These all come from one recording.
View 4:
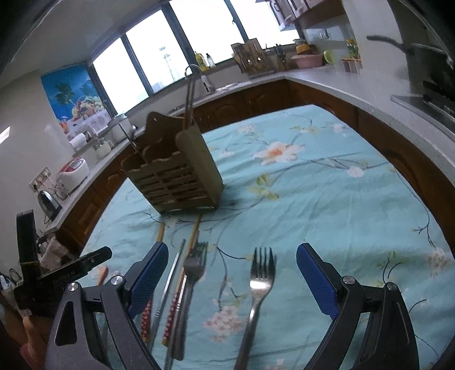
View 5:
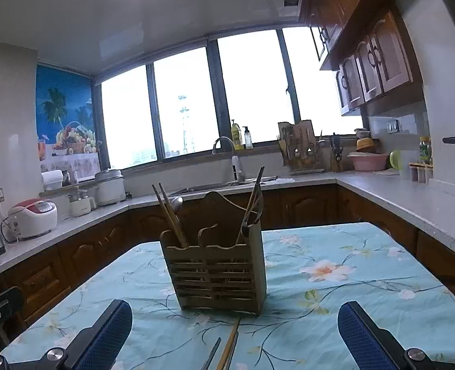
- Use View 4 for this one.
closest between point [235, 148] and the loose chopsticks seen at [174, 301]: the loose chopsticks seen at [174, 301]
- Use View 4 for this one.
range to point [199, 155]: 11 inches
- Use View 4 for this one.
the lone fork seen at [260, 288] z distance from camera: 7 inches
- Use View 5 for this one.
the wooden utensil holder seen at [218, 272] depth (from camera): 14 inches
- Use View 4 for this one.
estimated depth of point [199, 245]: 10 inches
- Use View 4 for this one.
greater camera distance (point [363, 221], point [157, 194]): point [157, 194]
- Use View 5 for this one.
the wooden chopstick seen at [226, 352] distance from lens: 10 inches
